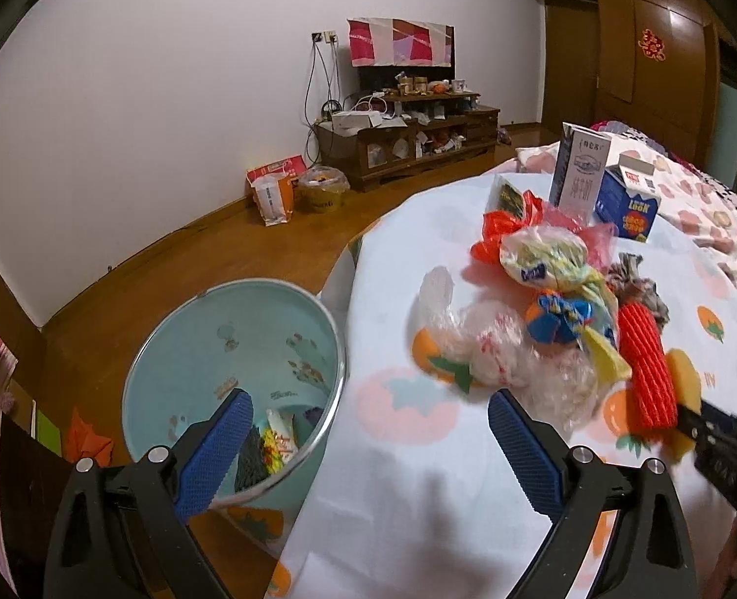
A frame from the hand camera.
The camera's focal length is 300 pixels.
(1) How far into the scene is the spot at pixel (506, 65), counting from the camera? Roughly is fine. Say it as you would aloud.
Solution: Two hundred thirty-two centimetres.
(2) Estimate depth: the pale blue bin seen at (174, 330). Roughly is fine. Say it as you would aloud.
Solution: Twenty-eight centimetres.
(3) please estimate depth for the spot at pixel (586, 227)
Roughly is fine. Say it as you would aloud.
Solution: Twenty-three centimetres.
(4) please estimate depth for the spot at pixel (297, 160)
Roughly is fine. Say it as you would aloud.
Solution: One hundred sixty-nine centimetres.
